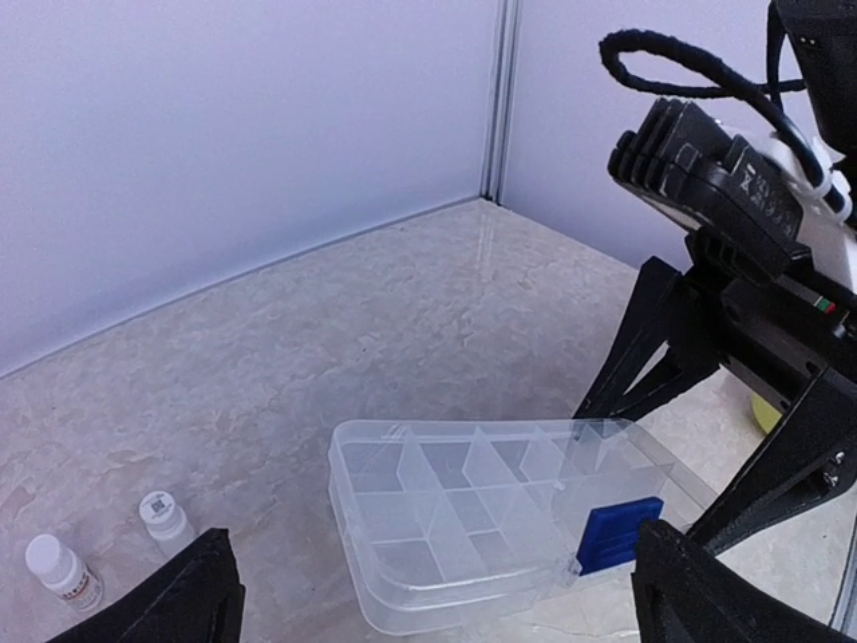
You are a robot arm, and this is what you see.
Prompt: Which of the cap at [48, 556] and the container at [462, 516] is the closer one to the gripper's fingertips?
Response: container

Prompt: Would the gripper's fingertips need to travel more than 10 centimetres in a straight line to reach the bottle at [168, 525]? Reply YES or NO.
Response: YES

